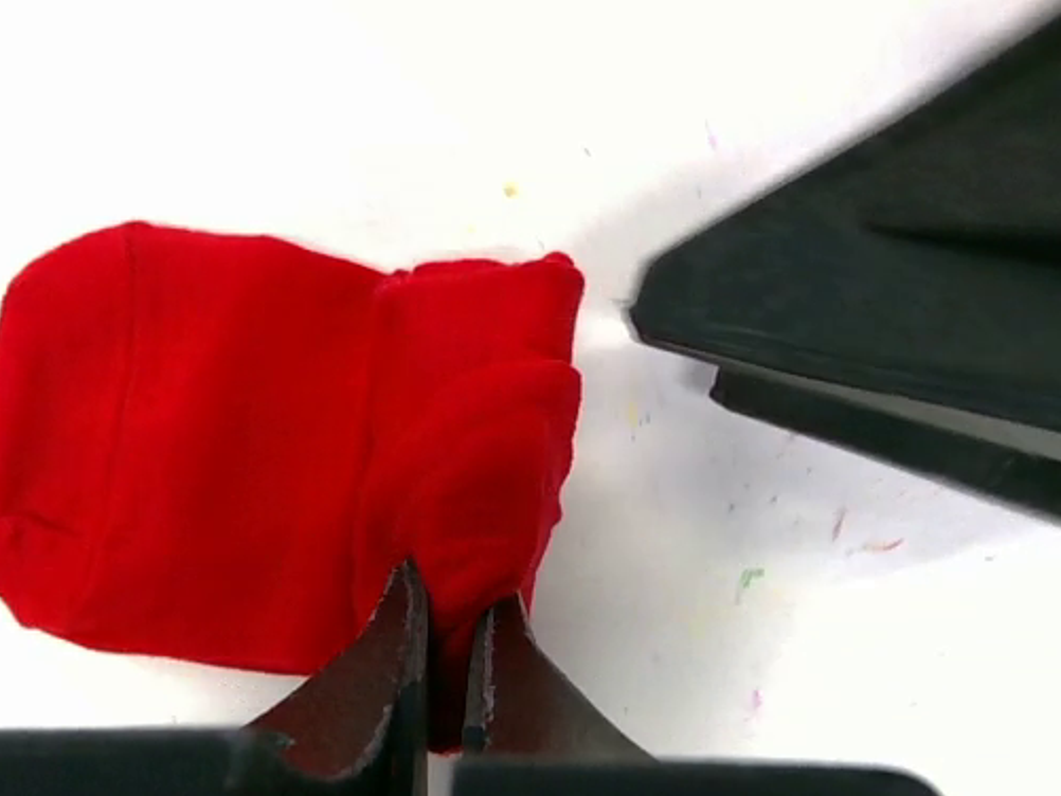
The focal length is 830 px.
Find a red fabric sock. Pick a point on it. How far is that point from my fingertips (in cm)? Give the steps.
Where the fingertips would meet: at (465, 591), depth: about 14.9 cm
Red fabric sock: at (231, 424), depth: about 15.2 cm
Forward = object depth - fingertip depth = 15.2 - 14.9 = 0.3 cm
Right of the fingertips: about -4.3 cm
Down from the fingertips: about -3.0 cm
Total distance = sqrt(forward^2 + right^2 + down^2) = sqrt(0.3^2 + (-4.3)^2 + (-3.0)^2) = 5.3 cm
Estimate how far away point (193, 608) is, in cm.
14.9
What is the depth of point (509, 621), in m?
0.116
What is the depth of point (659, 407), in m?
0.198
